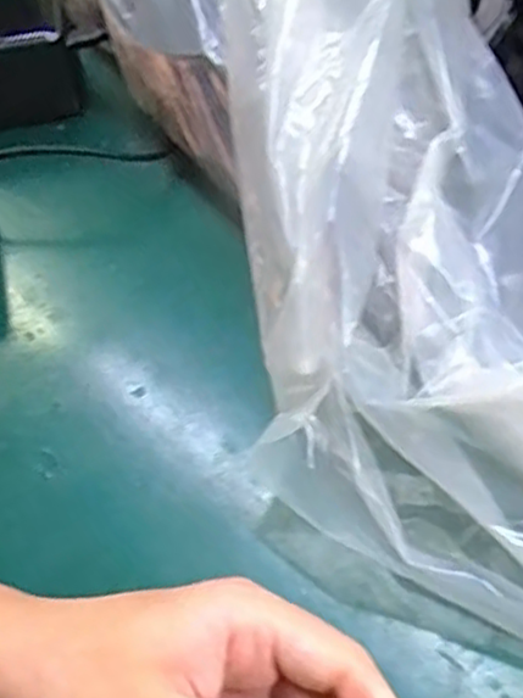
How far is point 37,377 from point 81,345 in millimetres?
27

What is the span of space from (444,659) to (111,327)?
21.2 cm

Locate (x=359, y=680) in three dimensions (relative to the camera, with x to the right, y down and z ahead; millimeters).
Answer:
(28, 95, 228)

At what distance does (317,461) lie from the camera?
0.32 meters

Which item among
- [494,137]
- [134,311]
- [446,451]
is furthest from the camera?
[134,311]

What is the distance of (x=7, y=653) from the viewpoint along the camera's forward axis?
22.9 centimetres

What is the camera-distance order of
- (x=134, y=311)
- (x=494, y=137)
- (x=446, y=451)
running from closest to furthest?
(x=446, y=451) → (x=494, y=137) → (x=134, y=311)

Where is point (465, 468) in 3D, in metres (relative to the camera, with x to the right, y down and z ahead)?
(0.070, 0.042, 0.280)

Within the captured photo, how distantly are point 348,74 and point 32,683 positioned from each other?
0.23 metres

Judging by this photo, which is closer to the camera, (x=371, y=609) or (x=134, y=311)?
(x=371, y=609)

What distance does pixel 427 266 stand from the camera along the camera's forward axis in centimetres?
32.4

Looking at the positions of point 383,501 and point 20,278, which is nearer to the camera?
point 383,501

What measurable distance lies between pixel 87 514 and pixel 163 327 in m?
0.10

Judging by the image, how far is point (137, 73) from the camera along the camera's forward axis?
431 millimetres

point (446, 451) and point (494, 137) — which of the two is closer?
point (446, 451)

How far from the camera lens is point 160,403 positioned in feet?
1.20

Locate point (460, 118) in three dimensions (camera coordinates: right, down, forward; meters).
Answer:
(0.078, -0.089, 0.331)

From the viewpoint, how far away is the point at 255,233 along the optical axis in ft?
1.19

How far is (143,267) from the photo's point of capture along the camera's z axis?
1.380 ft

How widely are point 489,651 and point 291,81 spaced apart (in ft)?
0.73

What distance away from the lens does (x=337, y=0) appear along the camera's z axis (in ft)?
1.06

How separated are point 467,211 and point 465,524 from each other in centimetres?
12.6

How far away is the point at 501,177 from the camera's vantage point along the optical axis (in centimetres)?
33.8
